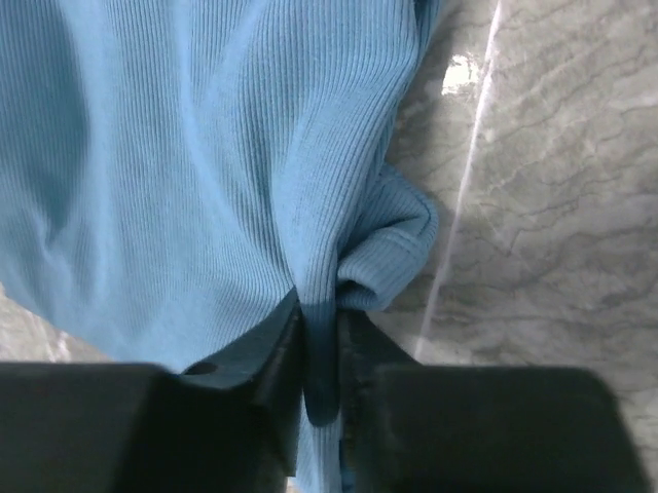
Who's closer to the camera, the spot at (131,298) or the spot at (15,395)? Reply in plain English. Looks like the spot at (15,395).
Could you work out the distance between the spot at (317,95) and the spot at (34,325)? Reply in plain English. 33.1 centimeters or so.
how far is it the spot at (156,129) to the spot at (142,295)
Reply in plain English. It's about 7.7 centimeters.
